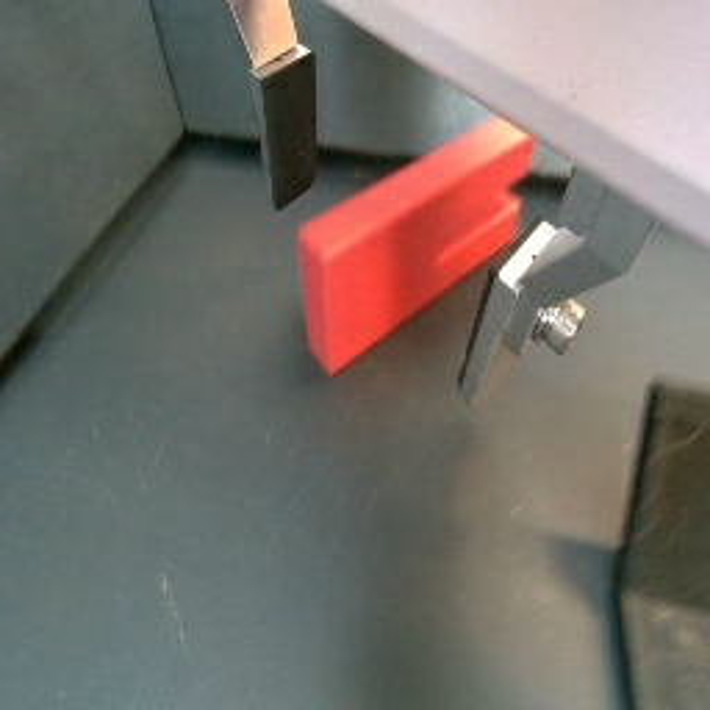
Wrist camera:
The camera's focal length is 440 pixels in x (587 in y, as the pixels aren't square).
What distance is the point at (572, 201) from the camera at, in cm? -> Approx. 9.4 cm
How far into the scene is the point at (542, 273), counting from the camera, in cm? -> Approx. 9.8 cm
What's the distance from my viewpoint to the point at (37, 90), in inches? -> Approx. 7.3 in
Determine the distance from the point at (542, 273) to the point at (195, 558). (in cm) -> Approx. 10.7 cm
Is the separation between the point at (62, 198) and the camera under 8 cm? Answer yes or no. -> No
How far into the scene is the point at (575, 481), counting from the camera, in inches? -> Approx. 5.2 in
